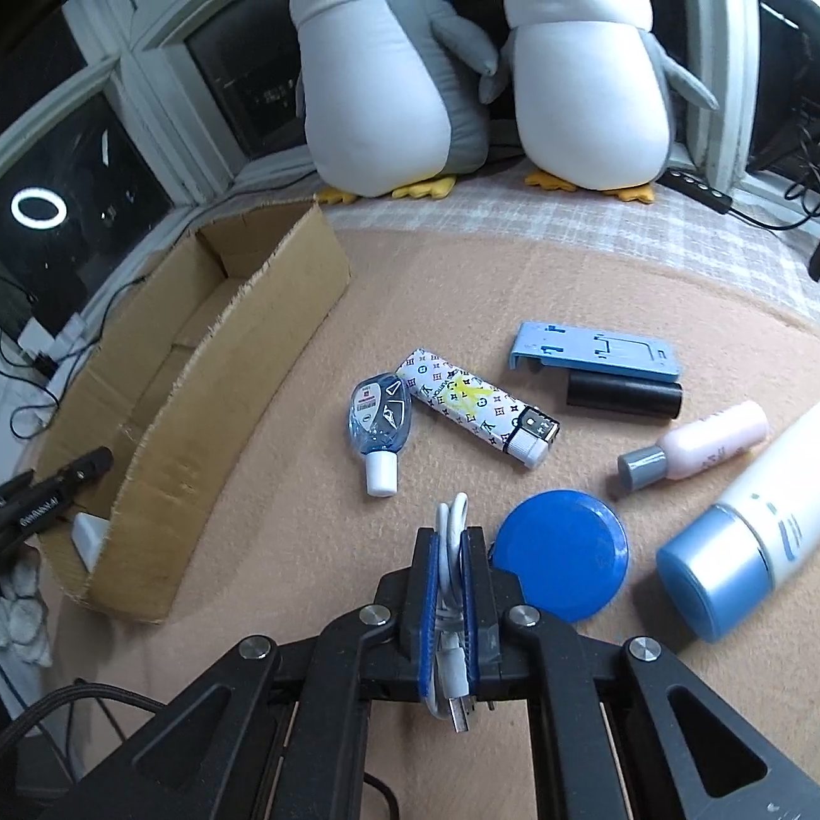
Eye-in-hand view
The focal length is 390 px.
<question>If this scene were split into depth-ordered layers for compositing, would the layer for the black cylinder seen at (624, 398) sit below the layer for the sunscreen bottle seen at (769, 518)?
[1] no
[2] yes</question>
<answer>2</answer>
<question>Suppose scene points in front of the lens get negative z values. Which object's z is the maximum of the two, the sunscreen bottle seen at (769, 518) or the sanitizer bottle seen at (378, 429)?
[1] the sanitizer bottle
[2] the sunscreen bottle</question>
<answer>2</answer>
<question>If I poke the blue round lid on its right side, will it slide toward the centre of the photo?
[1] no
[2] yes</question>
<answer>2</answer>
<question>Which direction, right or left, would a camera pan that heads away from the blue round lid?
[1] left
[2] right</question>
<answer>1</answer>
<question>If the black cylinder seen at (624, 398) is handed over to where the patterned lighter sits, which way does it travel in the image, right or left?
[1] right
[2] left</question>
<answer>2</answer>
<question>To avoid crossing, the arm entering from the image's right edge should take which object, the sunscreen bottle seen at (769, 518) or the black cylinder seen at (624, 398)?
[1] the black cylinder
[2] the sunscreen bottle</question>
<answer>2</answer>
